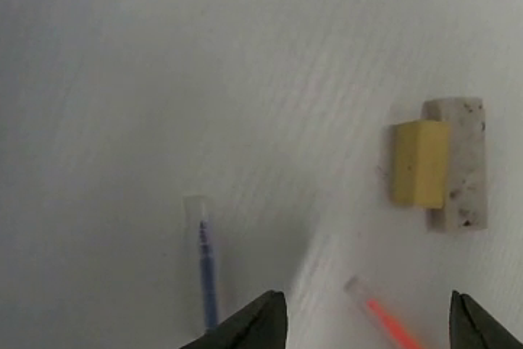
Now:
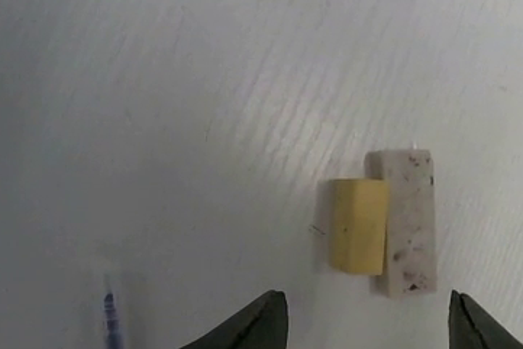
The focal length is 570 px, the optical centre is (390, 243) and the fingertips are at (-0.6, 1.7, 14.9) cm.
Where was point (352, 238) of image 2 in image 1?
[416, 175]
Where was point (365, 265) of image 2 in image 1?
[427, 200]
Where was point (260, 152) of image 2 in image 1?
[331, 99]
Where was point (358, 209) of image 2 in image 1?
[422, 147]
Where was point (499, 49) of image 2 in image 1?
out of view
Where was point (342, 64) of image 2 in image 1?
[403, 19]
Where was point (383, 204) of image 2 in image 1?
[443, 144]
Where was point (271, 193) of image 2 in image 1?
[341, 136]
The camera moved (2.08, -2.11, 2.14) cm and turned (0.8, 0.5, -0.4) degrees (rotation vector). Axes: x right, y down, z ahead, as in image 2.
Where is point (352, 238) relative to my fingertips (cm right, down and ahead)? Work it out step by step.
Same point in image 1: (416, 175)
Lens distortion: small
Without the rotation = (416, 175) rotated by (-0.8, -0.5, 0.4) degrees = (411, 183)
Disparity in x = 411 - 352 = 59 px
Pixels from centre = 411 - 390 = 21 px
Depth = (focal length × move right - pixels from centre × move ahead) / disparity = (570 × 2.08 - 21 × 2.14) / 59 = (1185.6 - 44.94) / 59 = 1140.66 / 59 = 19.3 cm
Right of the camera = (x - centre x) × depth / focal length = (352 - 390) × 19.3 / 570 = -1.3 cm
Down from the camera = (y - centre y) × depth / focal length = (238 - 243) × 19.3 / 570 = -0.2 cm
Offset = (right, down, depth) - fingertips = (-1.3, -0.2, 19.3) - (-0.6, 1.7, 14.9) = (-0.7, -1.9, 4.4) cm
Between the fingers? no
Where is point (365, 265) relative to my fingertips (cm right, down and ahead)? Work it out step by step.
Same point in image 1: (427, 200)
Lens distortion: small
Without the rotation = (427, 200) rotated by (-0.8, -0.5, 0.4) degrees = (422, 208)
Disparity in x = 422 - 365 = 57 px
Pixels from centre = 422 - 390 = 32 px
Depth = (focal length × move right - pixels from centre × move ahead) / disparity = (570 × 2.08 - 32 × 2.14) / 57 = (1185.6 - 68.48) / 57 = 1117.12 / 57 = 19.6 cm
Right of the camera = (x - centre x) × depth / focal length = (365 - 390) × 19.6 / 570 = -0.9 cm
Down from the camera = (y - centre y) × depth / focal length = (265 - 243) × 19.6 / 570 = 0.8 cm
Offset = (right, down, depth) - fingertips = (-0.9, 0.8, 19.6) - (-0.6, 1.7, 14.9) = (-0.3, -0.9, 4.7) cm
Between the fingers? no
